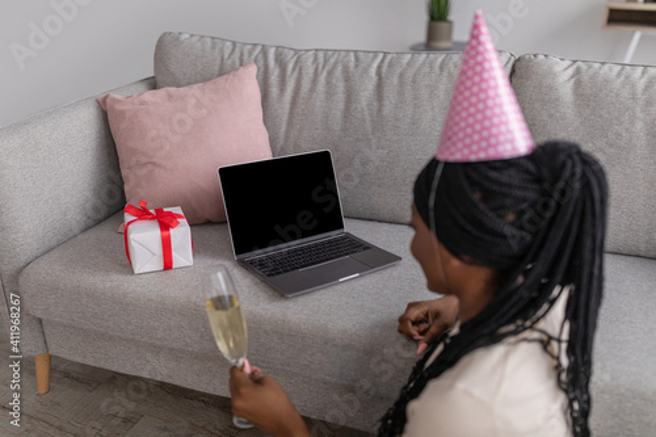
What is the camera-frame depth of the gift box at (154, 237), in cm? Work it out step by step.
Opposite edges: (142, 200), (142, 273)
True span across the view ≈ 18.3 cm
Span in pixels = 273 - 200 = 73 px
Focal length ≈ 620 px
Distance from the camera = focal length * true span / span in pixels = 620 * 18.3 / 73 = 155.4 cm
